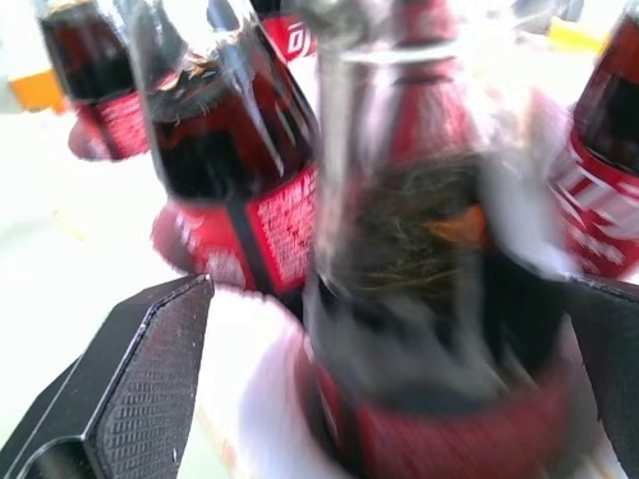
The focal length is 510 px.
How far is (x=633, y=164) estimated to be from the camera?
117 millimetres

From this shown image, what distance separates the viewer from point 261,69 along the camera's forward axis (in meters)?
0.131

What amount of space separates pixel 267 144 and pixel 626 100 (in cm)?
8.5

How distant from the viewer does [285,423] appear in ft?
0.323

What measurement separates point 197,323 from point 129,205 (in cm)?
9.1

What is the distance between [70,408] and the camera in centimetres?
5.7

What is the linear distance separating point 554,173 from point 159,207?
0.388ft

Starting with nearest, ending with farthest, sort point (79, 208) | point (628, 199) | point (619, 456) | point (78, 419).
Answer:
1. point (78, 419)
2. point (619, 456)
3. point (628, 199)
4. point (79, 208)

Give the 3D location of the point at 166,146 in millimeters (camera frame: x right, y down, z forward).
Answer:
(-40, -24, 133)

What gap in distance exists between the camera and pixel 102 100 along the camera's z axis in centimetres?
19.0

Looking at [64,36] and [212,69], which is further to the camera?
[64,36]

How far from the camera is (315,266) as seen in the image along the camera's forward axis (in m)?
0.101

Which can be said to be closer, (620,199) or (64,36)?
(620,199)

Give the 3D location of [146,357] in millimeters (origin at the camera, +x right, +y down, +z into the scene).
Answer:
(-23, 16, 68)

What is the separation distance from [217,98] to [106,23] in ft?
0.284

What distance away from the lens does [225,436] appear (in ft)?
0.322

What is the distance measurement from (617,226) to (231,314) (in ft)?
0.313

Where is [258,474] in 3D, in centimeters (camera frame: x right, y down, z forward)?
(-1.1, 4.4, 9.2)

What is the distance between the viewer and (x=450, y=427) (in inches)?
3.45

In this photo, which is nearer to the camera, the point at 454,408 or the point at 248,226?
the point at 454,408

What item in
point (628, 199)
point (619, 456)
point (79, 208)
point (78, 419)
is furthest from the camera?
point (79, 208)

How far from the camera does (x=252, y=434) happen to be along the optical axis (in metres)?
0.097
